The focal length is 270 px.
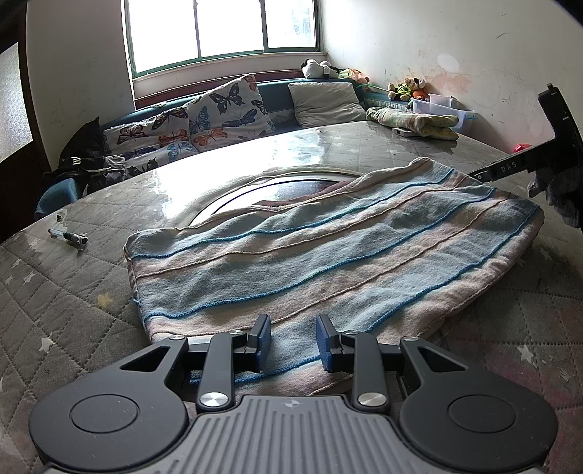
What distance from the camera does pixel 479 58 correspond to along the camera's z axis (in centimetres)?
118.1

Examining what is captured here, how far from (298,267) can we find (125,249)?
6.03 inches

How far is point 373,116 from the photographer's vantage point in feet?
2.106

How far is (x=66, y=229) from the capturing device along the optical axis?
0.320m

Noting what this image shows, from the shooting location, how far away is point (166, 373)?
6.8cm

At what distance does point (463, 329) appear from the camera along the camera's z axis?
0.164 m

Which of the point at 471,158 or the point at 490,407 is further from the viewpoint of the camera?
the point at 471,158

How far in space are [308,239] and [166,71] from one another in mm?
2652

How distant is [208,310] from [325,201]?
183 mm

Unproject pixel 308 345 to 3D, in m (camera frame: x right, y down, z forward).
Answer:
(0.009, 0.055, 0.160)

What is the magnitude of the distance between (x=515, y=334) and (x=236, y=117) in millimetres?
1942

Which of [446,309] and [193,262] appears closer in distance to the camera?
[446,309]

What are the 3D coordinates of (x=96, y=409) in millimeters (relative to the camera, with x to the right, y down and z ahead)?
(-48, 38, 45)

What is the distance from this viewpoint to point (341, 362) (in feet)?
0.330

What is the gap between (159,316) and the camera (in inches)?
6.30

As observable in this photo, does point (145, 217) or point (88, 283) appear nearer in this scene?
point (88, 283)

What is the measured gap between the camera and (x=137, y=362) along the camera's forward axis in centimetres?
7.2
